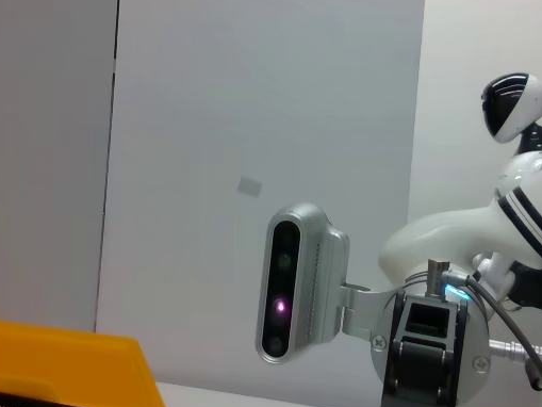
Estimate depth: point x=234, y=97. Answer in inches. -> That's 33.3 inches.
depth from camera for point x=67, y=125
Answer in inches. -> Roughly 30.2 inches from the viewpoint.
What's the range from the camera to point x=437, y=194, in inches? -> Approximately 103.4 inches.
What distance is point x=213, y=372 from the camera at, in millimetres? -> 857 millimetres, roughly.
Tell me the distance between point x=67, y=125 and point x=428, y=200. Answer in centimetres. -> Straight line: 206.1 centimetres.
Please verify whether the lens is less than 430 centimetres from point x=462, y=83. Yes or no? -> yes
